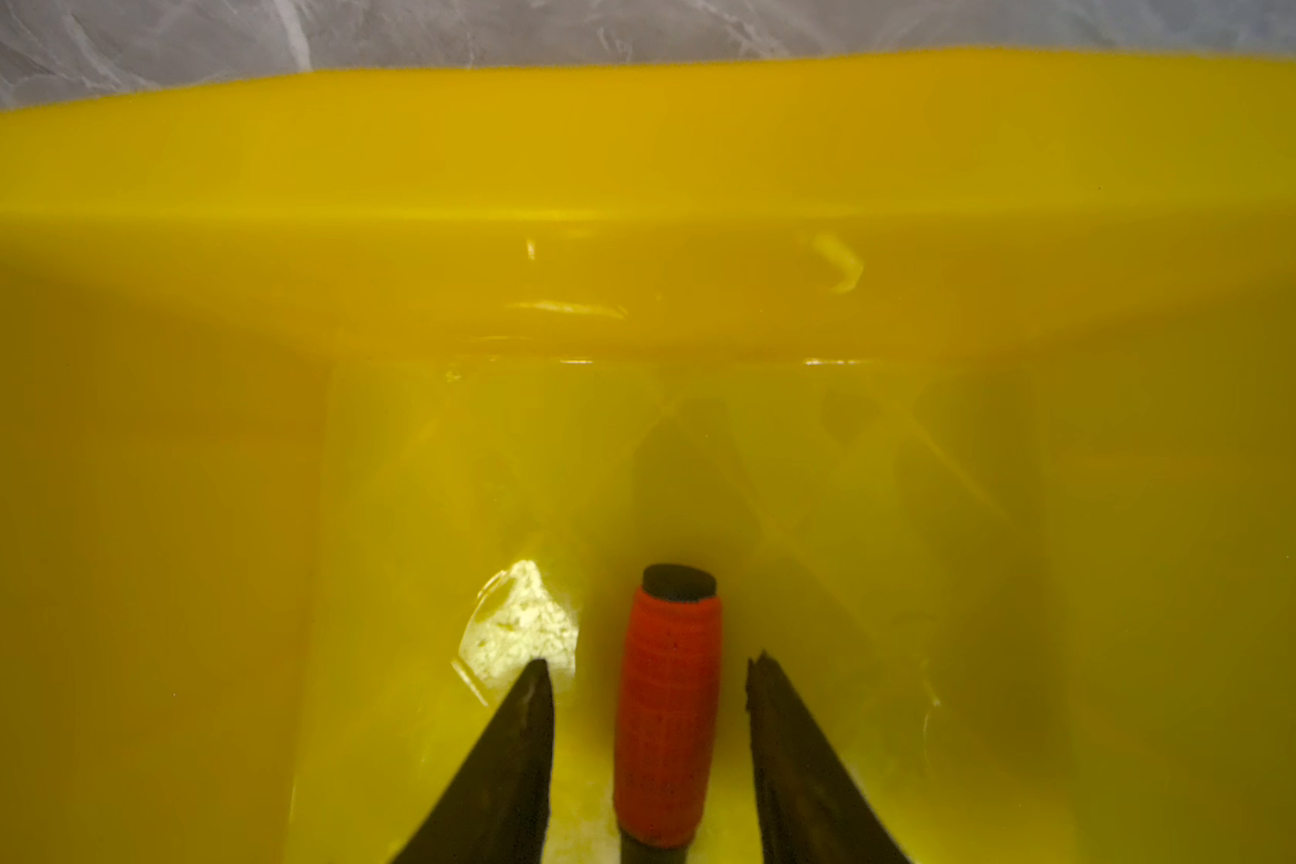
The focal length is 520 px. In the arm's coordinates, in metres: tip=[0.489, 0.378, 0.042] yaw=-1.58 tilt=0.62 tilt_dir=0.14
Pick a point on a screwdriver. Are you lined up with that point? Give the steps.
Screwdriver: pixel (666, 710)
Going straight down, the gripper lands at: (650, 687)
Error right in the image ≈ 0.003 m
Error up in the image ≈ -0.003 m
Image right, in the arm's axes = (cos(yaw), sin(yaw)) = (cos(-1.58), sin(-1.58)) = (-0.009, -1.000)
Image up, in the arm's axes = (-sin(yaw), cos(yaw)) = (1.000, -0.009)
Move = error right × image right + error up × image up = 0.003 × (-0.009, -1.000) + (-0.003) × (1.000, -0.009) = (-0.003, -0.003) m
Goal = tip + move = (0.489, 0.378) + (-0.003, -0.003) = (0.486, 0.375) m
Length of the move = √((-0.003)² + (-0.003)²) = 0.004 m
Lined up (within 0.02 m)? 0.004 < 0.02, so yes
